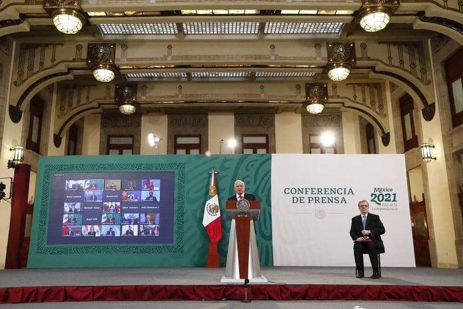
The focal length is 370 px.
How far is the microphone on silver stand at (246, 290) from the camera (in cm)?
404.5
